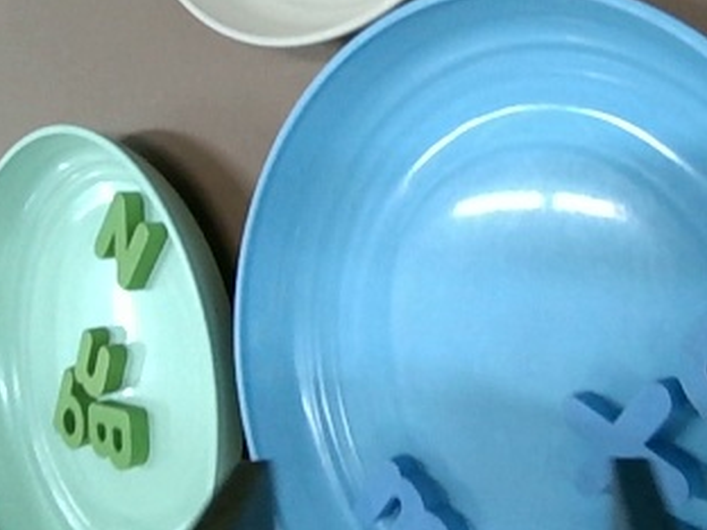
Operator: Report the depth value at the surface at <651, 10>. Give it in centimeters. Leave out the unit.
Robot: 17.6
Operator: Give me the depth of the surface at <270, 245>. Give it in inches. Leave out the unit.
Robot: 11.1
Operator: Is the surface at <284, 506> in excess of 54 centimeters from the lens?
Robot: nope
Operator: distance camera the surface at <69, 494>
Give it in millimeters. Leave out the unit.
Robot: 401
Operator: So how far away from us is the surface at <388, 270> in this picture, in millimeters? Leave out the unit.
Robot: 263
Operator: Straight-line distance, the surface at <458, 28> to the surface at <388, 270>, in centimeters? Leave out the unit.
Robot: 7.6
